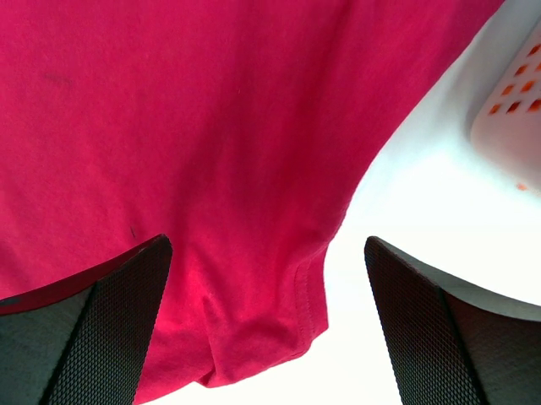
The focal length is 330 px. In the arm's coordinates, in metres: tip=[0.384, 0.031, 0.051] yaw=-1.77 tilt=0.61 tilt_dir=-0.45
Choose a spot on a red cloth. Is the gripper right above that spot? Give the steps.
Red cloth: pixel (222, 126)
Going straight down, the gripper lands at: (257, 220)
Gap right in the image ≈ -0.016 m
Gap up in the image ≈ 0.049 m
Image right, in the arm's axes = (cos(yaw), sin(yaw)) = (cos(-1.77), sin(-1.77)) = (-0.198, -0.980)
Image up, in the arm's axes = (-sin(yaw), cos(yaw)) = (0.980, -0.198)
Move = gap right · image right + gap up · image up = -0.016 · (-0.198, -0.980) + 0.049 · (0.980, -0.198) = (0.051, 0.006) m
Target = tip + move = (0.384, 0.031) + (0.051, 0.006) = (0.435, 0.037) m
Length of the move = √(0.051² + 0.006²) = 0.051 m
Lined up (within 0.02 m)? 0.051 ≥ 0.02, so no
